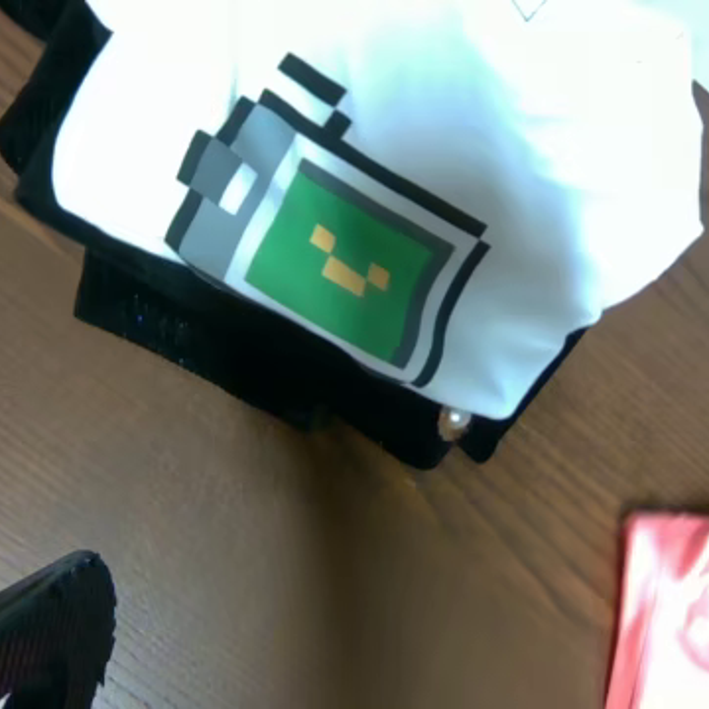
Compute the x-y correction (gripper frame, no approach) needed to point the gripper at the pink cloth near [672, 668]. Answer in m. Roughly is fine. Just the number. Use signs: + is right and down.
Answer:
0.14, 0.22
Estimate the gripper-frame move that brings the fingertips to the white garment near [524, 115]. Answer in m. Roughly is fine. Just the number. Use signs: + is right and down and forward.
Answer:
0.05, -0.05, 0.21
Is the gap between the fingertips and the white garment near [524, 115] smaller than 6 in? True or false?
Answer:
False
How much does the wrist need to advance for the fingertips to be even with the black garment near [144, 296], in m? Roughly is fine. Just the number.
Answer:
0.16
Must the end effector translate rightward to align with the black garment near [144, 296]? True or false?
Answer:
False
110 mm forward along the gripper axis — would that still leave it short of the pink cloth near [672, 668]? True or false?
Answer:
True
